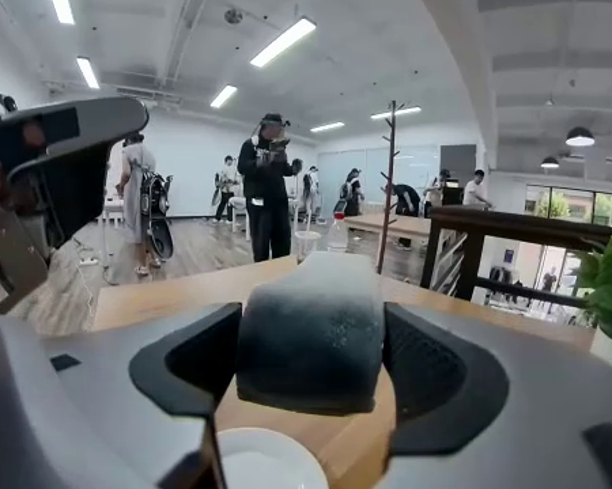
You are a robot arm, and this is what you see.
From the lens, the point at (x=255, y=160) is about 1.90 meters away.
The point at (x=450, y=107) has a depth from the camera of 4.13 meters.
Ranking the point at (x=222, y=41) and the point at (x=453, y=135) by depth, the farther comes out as the point at (x=453, y=135).
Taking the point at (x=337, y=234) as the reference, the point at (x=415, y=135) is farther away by 4.40 meters.
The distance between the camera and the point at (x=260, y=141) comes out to 1.94 meters.
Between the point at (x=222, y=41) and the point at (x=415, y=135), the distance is 5.54 meters.
